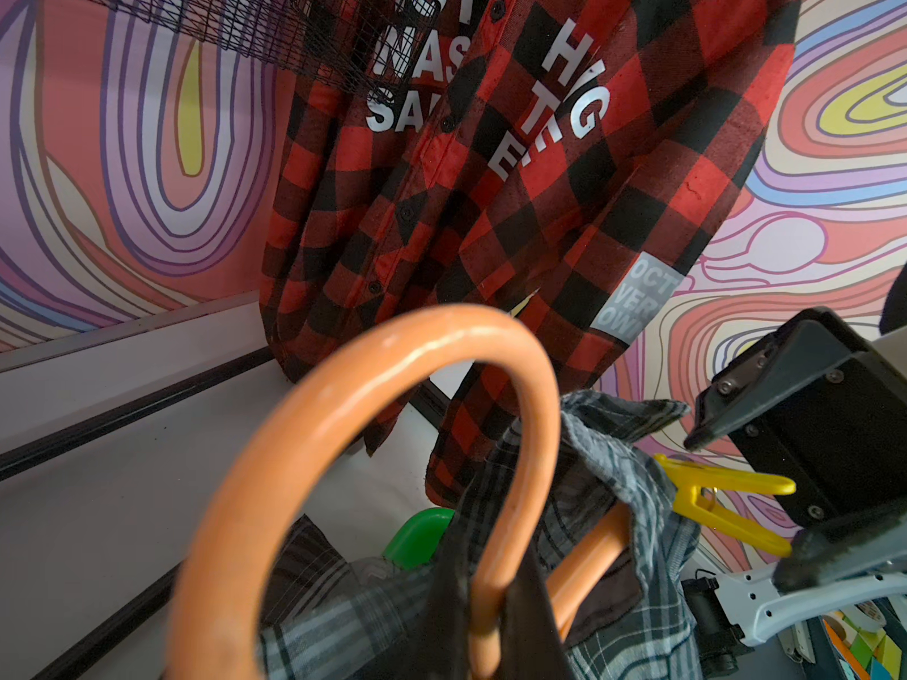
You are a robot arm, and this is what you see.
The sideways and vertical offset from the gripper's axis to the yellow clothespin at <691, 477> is 9.1 centimeters right and 2.8 centimeters down.
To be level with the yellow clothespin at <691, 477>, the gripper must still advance 4.9 centimeters.
